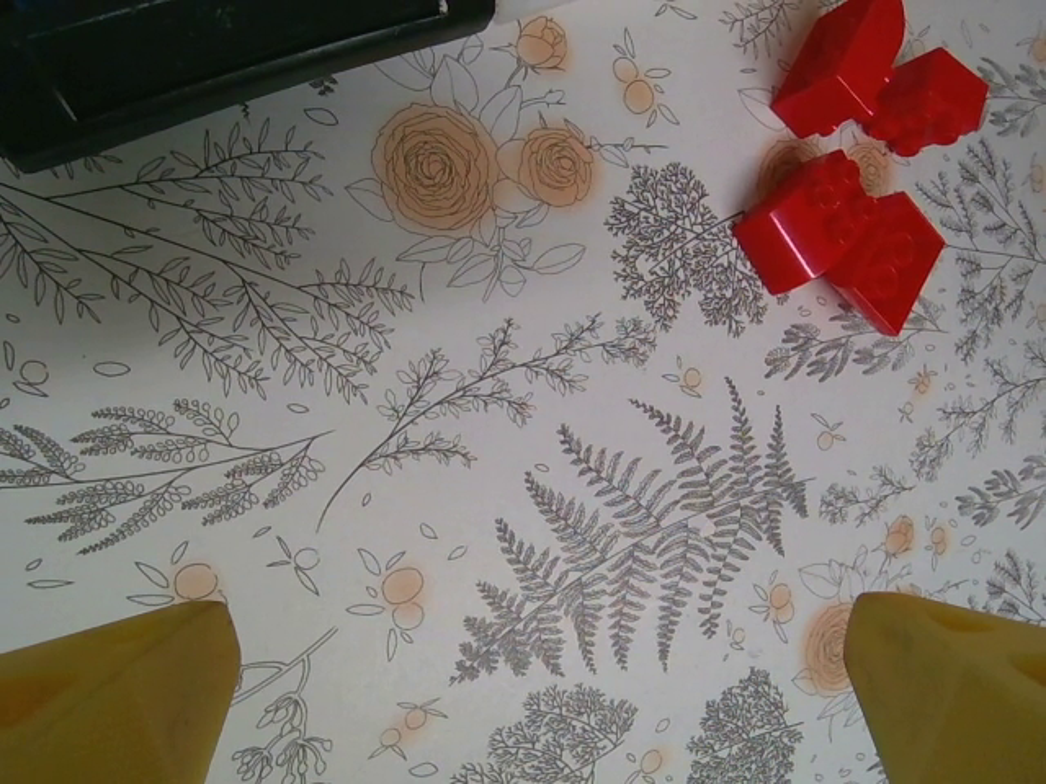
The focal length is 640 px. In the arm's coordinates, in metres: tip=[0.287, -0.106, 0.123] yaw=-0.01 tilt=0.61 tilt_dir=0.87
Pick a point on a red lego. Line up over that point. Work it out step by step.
Red lego: pixel (840, 72)
Spot straight below the gripper: (393, 508)
Offset right in the picture ≈ 0.151 m
Offset up in the picture ≈ 0.144 m
Picture right, in the arm's axes = (cos(yaw), sin(yaw)) = (cos(-0.01), sin(-0.01)) = (1.000, -0.010)
Picture up, in the arm's axes = (-sin(yaw), cos(yaw)) = (0.010, 1.000)
Move = offset right · picture right + offset up · picture up = 0.151 · (1.000, -0.010) + 0.144 · (0.010, 1.000) = (0.152, 0.142) m
Goal = tip + move = (0.287, -0.106) + (0.152, 0.142) = (0.439, 0.036) m
Length of the move = √(0.152² + 0.142²) = 0.208 m
Lined up to begin with (within 0.02 m)? 0.208 ≥ 0.02, so no
